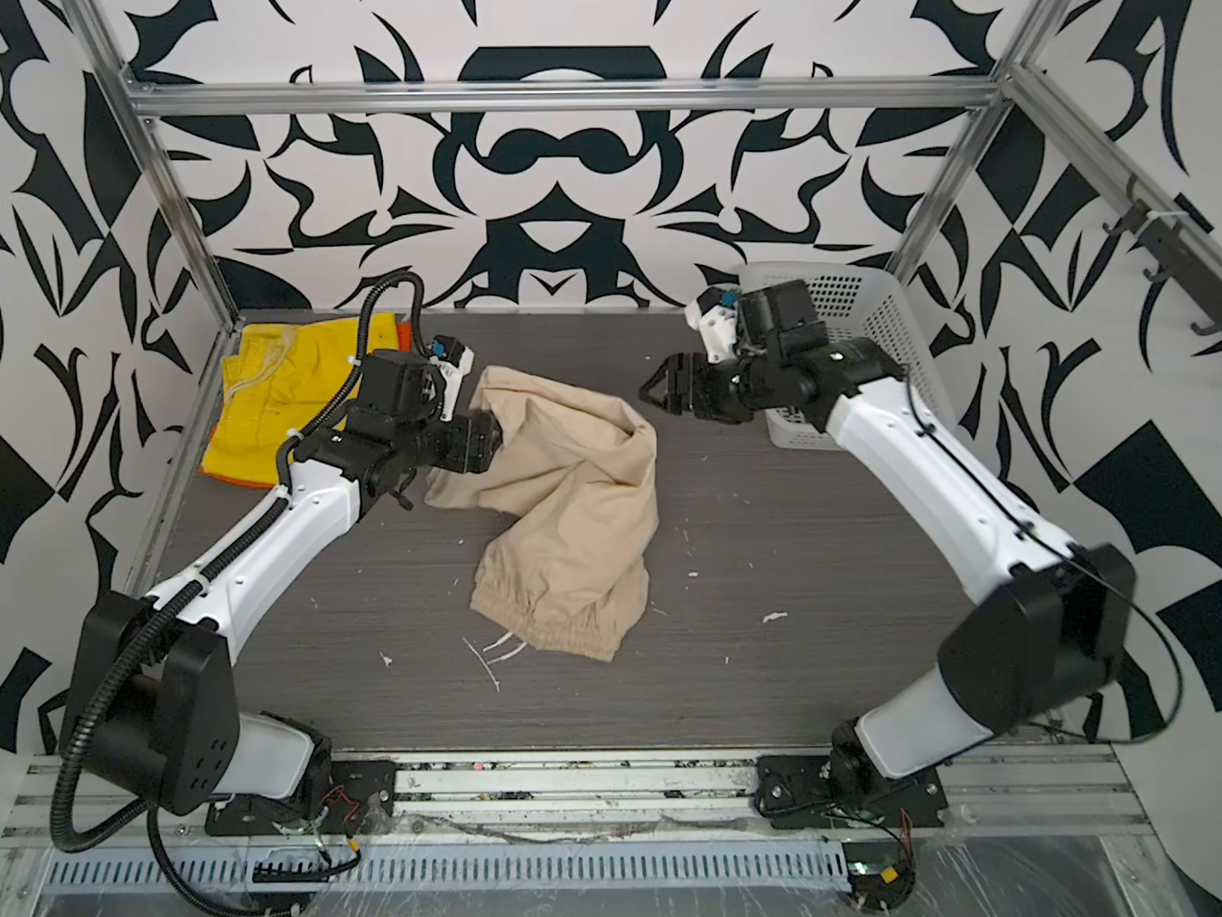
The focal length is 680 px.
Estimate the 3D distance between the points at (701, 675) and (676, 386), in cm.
38.3
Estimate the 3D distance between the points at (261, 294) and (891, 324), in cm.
110.1
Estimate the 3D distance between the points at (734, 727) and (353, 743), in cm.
44.7
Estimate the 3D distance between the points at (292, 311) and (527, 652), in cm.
77.7
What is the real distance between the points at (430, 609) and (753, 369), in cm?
51.2
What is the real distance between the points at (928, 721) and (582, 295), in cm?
85.0
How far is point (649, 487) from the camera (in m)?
0.818
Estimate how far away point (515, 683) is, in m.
0.841
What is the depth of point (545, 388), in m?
0.801
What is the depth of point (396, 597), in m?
0.909
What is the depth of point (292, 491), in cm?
55.1
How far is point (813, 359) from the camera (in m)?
0.595
